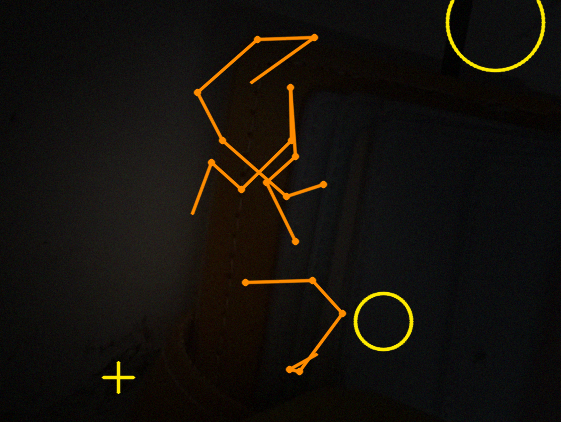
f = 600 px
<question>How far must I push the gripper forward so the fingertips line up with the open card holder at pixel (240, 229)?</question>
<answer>Around 0.6 centimeters</answer>
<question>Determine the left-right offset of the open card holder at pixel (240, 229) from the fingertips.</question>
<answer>Left 1.5 centimeters</answer>
